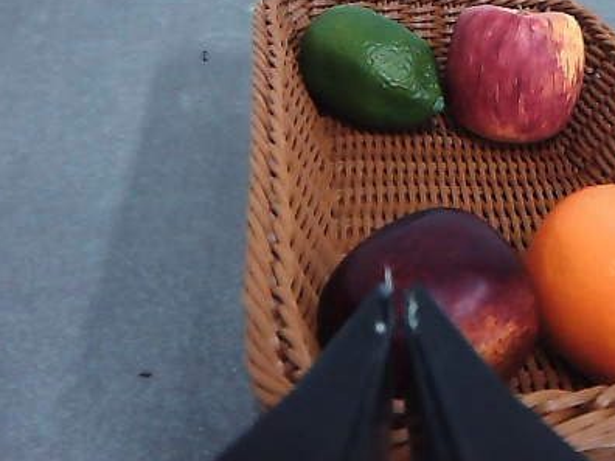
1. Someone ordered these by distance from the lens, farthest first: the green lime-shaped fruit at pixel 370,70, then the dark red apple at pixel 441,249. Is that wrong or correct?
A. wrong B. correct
B
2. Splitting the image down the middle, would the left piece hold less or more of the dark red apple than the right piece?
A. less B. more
A
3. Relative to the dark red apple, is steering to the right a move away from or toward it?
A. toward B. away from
A
